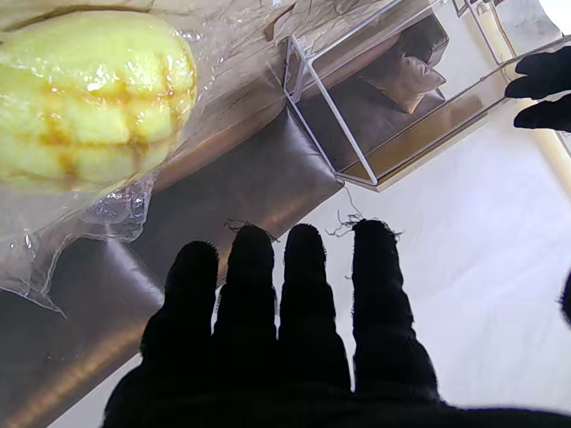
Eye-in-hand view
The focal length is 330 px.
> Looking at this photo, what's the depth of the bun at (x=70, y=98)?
The depth is 12.9 cm.
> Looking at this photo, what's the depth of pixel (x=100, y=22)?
The depth is 13.2 cm.
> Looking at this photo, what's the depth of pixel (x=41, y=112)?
The depth is 12.7 cm.
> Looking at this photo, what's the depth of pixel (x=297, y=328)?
The depth is 10.1 cm.
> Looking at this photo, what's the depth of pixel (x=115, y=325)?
The depth is 47.6 cm.
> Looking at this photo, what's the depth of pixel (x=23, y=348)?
The depth is 43.8 cm.
